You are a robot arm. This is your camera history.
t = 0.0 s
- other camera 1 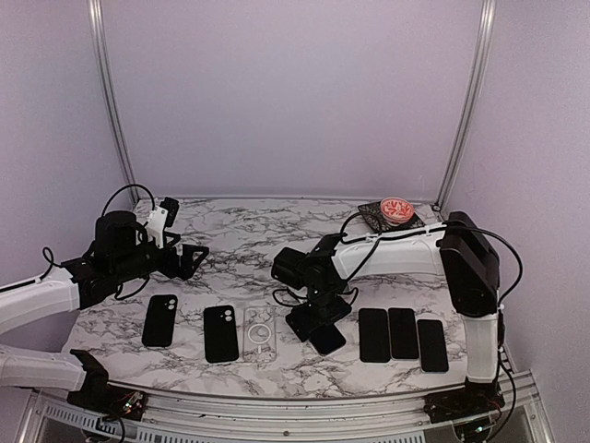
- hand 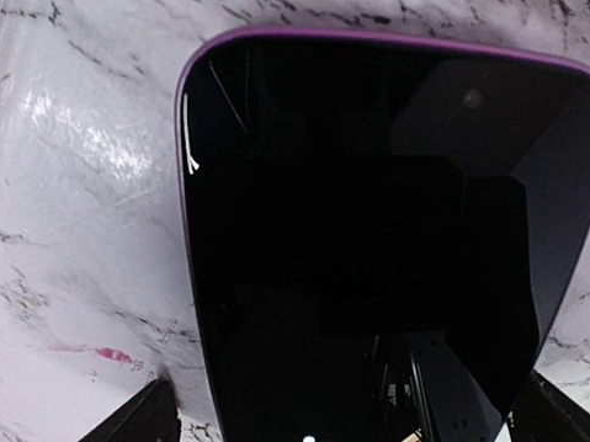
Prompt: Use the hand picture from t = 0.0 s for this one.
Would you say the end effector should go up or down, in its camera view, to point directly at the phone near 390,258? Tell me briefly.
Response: Up, toward the phone near 390,258.

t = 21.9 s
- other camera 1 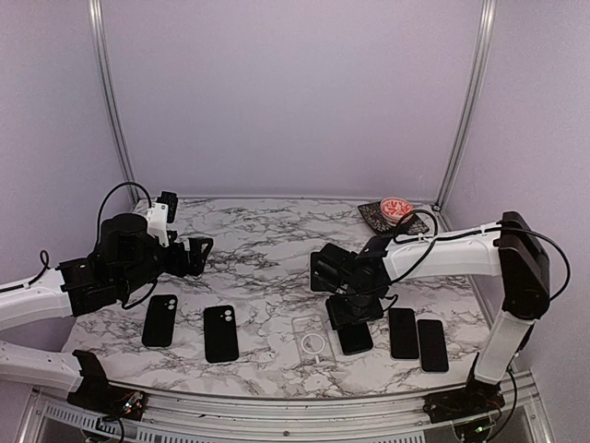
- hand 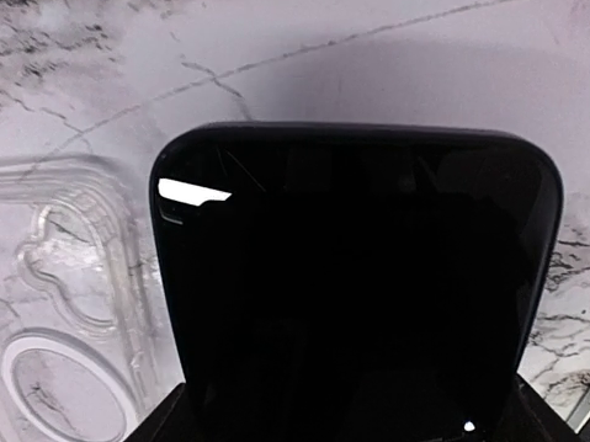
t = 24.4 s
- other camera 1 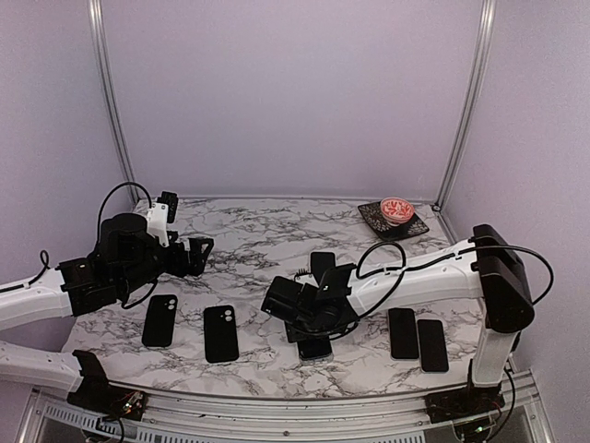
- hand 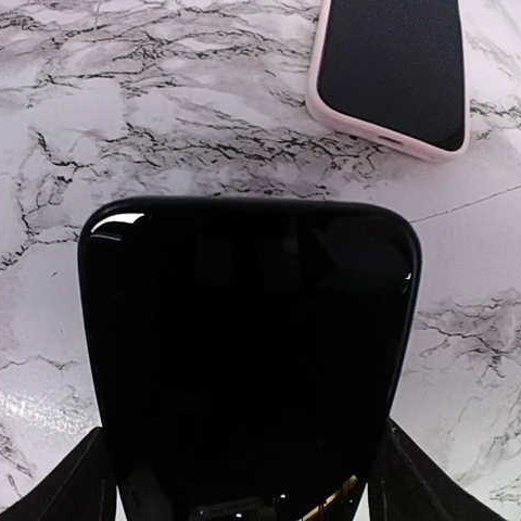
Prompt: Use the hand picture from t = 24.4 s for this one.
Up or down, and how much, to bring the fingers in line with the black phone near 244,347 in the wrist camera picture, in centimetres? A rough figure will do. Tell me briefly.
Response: Looks like 4 centimeters up.

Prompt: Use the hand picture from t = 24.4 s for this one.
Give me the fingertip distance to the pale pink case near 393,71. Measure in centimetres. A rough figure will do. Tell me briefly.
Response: My estimate: 15 centimeters.

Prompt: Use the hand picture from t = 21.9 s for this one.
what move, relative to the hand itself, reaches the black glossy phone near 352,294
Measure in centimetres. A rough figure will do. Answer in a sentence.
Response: Move 0 centimeters to the right, 4 centimeters up and 0 centimeters back.

